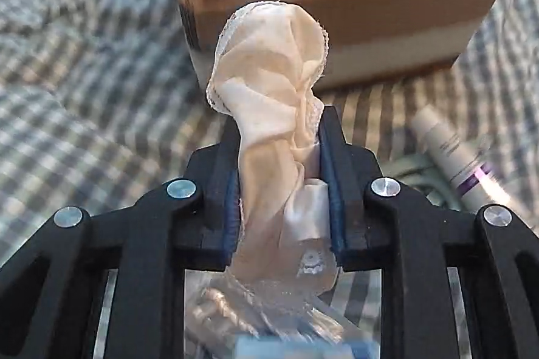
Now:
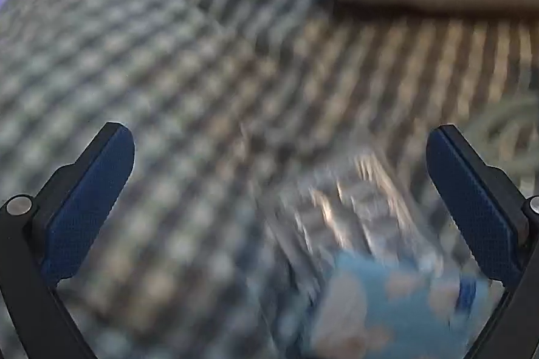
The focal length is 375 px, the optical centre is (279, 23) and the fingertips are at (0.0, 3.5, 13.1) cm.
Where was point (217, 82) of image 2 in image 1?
[104, 192]
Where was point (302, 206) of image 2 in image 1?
[200, 301]
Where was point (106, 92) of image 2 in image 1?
[7, 218]
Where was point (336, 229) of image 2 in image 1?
[234, 316]
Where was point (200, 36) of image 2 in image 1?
[83, 147]
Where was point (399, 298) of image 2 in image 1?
out of view
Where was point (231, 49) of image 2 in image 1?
[114, 155]
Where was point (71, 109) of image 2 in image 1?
out of view
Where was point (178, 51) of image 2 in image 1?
[63, 169]
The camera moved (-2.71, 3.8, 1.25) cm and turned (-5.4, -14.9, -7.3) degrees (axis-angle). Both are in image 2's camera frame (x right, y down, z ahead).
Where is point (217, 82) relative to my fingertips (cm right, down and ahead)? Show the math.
In image 1: (104, 192)
Lens distortion: too large to triangulate
Depth by eye: about 21.1 cm
Right of the camera = (x - centre x) * depth / focal length = (217 - 279) * 21.1 / 375 = -3.5 cm
Down from the camera = (y - centre y) * depth / focal length = (82 - 23) * 21.1 / 375 = 3.3 cm
Offset = (right, down, depth) - fingertips = (-3.5, 3.3, 21.1) - (0.0, 3.5, 13.1) = (-3.5, -0.2, 8.0) cm
Is that point where the fingertips would close? no
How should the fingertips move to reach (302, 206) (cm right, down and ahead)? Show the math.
In image 1: (200, 301)
Lens distortion: too large to triangulate
Depth by eye: about 16.9 cm
Right of the camera: about 1.2 cm
Down from the camera: about 9.0 cm
Offset = (right, down, depth) - fingertips = (1.2, 9.0, 16.9) - (0.0, 3.5, 13.1) = (1.2, 5.5, 3.8) cm
Is that point where the fingertips would close? no
